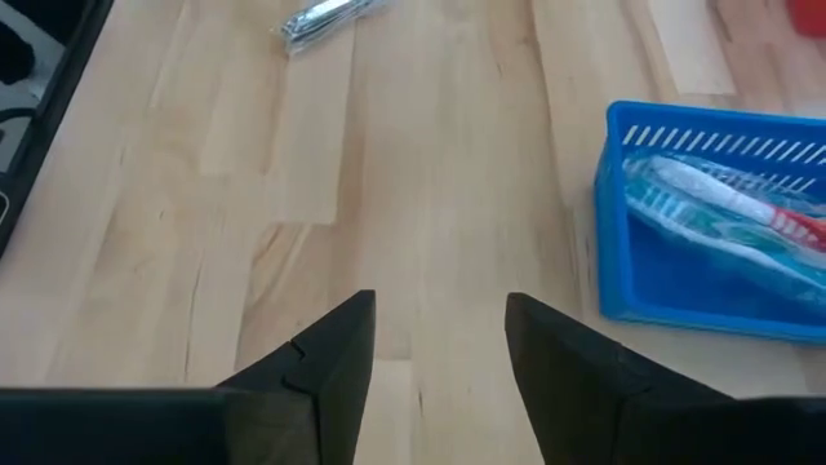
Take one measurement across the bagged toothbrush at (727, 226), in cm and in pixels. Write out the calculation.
Real span ≈ 4.7 cm
Edge pixels: (713, 263), (747, 175)
Span in the image = √((747 - 713)² + (263 - 175)²) = 94 px
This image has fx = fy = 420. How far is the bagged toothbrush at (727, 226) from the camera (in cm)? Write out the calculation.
Distance from the camera = focal length × real span / span in the image = 420 × 4.7 / 94 = 21.0 cm
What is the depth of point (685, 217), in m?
0.214
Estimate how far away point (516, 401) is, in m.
0.210
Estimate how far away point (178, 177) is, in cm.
26.3
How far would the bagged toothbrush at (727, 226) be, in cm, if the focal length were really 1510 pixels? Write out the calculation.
Distance from the camera = focal length × real span / span in the image = 1510 × 4.7 / 94 = 75.5 cm
